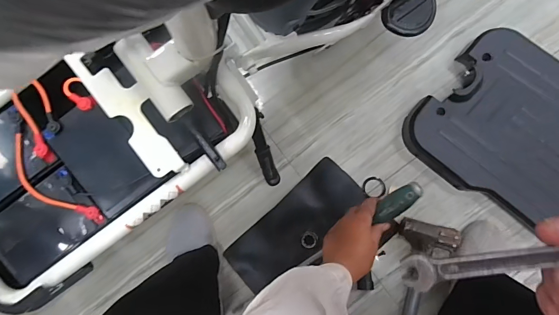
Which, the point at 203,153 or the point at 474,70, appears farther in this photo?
the point at 474,70

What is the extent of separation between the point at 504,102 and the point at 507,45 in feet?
0.376

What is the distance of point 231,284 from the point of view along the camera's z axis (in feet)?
2.310

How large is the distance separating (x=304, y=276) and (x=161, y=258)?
40.6cm

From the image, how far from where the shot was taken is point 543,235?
6.63 inches

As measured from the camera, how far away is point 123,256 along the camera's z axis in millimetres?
749

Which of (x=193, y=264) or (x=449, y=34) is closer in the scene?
(x=193, y=264)

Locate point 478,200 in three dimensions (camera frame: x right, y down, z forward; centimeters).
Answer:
(37.4, 8.0, 66.9)

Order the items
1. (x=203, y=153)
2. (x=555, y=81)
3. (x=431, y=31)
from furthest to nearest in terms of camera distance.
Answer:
(x=431, y=31), (x=555, y=81), (x=203, y=153)

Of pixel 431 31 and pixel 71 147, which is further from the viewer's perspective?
pixel 431 31

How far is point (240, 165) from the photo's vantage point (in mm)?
726

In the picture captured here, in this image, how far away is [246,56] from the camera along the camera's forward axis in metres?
0.467

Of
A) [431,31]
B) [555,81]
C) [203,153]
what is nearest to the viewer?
[203,153]

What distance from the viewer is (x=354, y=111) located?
708 mm

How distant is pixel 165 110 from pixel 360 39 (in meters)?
0.428

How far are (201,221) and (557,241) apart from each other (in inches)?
24.79

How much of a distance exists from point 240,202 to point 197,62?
1.162 ft

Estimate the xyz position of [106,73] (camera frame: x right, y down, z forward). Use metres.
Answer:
(-0.224, -0.109, 0.462)

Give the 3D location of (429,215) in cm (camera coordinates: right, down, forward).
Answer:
(29.2, 11.2, 69.2)

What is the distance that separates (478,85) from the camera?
633mm

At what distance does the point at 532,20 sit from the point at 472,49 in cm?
14.9

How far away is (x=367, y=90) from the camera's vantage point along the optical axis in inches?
27.85

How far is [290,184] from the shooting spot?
712 millimetres
